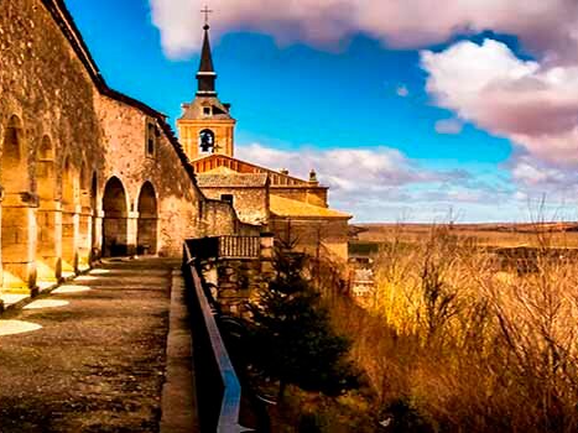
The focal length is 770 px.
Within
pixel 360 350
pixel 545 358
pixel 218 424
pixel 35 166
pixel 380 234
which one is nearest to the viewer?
pixel 218 424

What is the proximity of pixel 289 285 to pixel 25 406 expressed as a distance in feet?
27.0

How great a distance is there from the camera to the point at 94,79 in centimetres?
1811

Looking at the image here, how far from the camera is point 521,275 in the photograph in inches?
294

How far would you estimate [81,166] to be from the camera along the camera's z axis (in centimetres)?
1522

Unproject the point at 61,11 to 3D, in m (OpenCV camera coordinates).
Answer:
(-3.53, -3.17, 11.73)

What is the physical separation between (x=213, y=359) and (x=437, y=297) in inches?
375

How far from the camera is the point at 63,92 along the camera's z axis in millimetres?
13127

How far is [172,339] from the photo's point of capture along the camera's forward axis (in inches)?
280

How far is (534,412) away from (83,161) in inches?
462

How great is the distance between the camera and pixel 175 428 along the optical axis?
4.09 metres

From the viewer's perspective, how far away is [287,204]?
130 ft

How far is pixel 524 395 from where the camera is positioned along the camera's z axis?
615 centimetres

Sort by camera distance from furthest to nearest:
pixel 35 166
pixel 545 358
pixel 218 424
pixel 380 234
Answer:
1. pixel 380 234
2. pixel 35 166
3. pixel 545 358
4. pixel 218 424

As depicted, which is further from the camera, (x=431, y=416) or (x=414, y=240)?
(x=414, y=240)

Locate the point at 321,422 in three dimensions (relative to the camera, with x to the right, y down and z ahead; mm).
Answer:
(384, 2547, 9541)

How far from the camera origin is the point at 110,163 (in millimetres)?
20233

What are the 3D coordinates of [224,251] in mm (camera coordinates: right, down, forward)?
(-1878, 1014, 22042)

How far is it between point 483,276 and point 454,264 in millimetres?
3334

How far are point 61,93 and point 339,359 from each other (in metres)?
6.41

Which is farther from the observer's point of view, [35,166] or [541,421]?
[35,166]

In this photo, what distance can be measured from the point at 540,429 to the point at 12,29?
7338mm

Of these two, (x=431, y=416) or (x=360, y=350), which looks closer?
(x=431, y=416)
